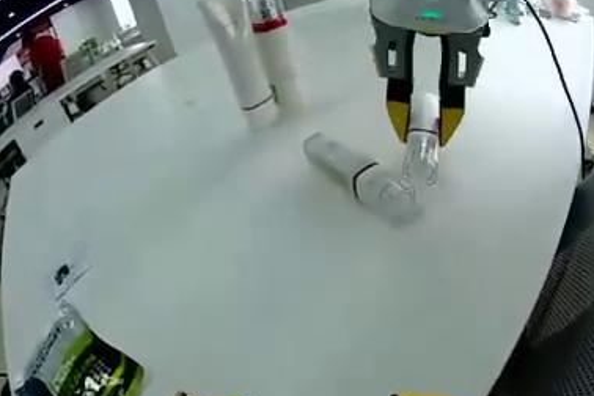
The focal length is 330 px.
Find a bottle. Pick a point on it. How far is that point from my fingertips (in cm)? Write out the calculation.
Where the fingertips would meet: at (309, 376), depth ≈ 12.4 cm
Bottle: at (385, 195), depth ≈ 24.7 cm
Ahead = object depth - fingertip depth = 24.7 - 12.4 = 12.3 cm
Right of the fingertips ≈ 5.6 cm
Down from the fingertips ≈ -9.1 cm
Straight-line distance = √(ahead² + right² + down²) = √(12.3² + 5.6² + (-9.1)²) = 16.3 cm
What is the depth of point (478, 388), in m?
0.16
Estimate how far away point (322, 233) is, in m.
0.26
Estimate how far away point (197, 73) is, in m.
0.68
